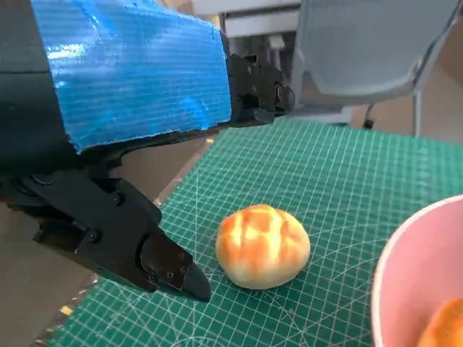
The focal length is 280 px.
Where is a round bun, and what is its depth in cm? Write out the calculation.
Location: (262, 246)
Endpoints: (220, 267), (302, 226)
Apparent span = √((302 - 220)² + (267 - 226)²) = 92 px
Physical span ≈ 7.4 cm
Distance from the camera = focal length × physical span / apparent span = 280 × 7.4 / 92 = 22.5 cm
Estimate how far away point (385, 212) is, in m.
0.27
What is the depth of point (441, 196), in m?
0.28
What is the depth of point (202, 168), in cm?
35.5
